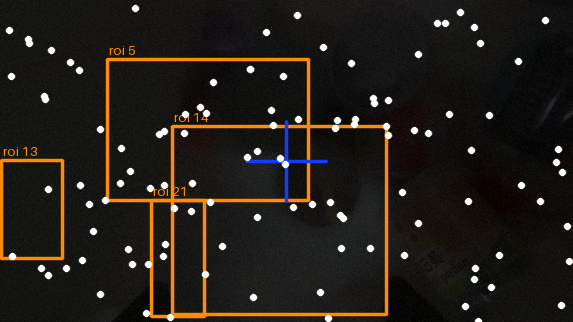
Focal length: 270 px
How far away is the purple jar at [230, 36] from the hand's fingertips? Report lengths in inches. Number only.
7.3

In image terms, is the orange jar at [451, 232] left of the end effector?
Nope

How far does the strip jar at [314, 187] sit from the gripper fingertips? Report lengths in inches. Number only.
3.8

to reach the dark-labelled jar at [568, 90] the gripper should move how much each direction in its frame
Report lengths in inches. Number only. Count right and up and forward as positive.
(5.3, 2.1, 2.4)

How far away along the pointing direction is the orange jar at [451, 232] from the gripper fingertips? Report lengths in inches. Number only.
2.3

